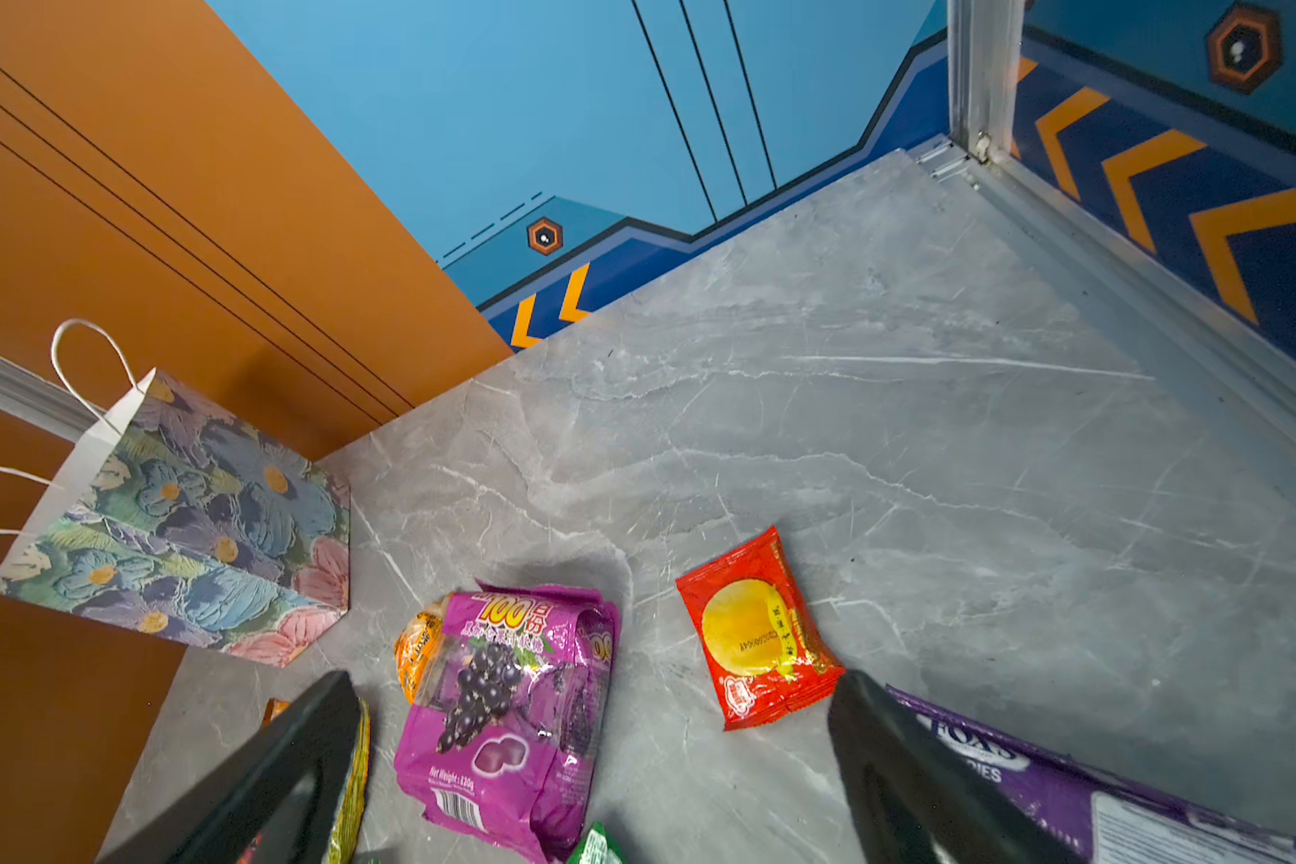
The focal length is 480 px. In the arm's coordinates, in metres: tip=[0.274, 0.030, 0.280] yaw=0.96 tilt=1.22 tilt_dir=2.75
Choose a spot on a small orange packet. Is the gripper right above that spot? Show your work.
Small orange packet: pixel (773, 667)
Going straight down, the gripper lands at: (831, 803)
Error right in the image ≈ -0.013 m
Error up in the image ≈ 0.064 m
Image right, in the arm's axes = (cos(yaw), sin(yaw)) = (cos(0.96), sin(0.96)) = (0.574, 0.819)
Image up, in the arm's axes = (-sin(yaw), cos(yaw)) = (-0.819, 0.574)
Move = error right × image right + error up × image up = -0.013 × (0.574, 0.819) + 0.064 × (-0.819, 0.574) = (-0.060, 0.026) m
New position = tip + move = (0.274, 0.030) + (-0.060, 0.026) = (0.214, 0.056) m
Length of the move = √((-0.060)² + 0.026²) = 0.065 m
Lined up (within 0.02 m)? 0.065 ≥ 0.02, so no
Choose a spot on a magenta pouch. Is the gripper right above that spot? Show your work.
Magenta pouch: pixel (504, 721)
Going straight down, the gripper lands at: (831, 803)
Error right in the image ≈ -0.197 m
Error up in the image ≈ 0.045 m
Image right, in the arm's axes = (cos(yaw), sin(yaw)) = (cos(0.96), sin(0.96)) = (0.574, 0.819)
Image up, in the arm's axes = (-sin(yaw), cos(yaw)) = (-0.819, 0.574)
Move = error right × image right + error up × image up = -0.197 × (0.574, 0.819) + 0.045 × (-0.819, 0.574) = (-0.150, -0.136) m
New position = tip + move = (0.274, 0.030) + (-0.150, -0.136) = (0.124, -0.106) m
Length of the move = √((-0.150)² + (-0.136)²) = 0.202 m
Lined up (within 0.02 m)? 0.202 ≥ 0.02, so no
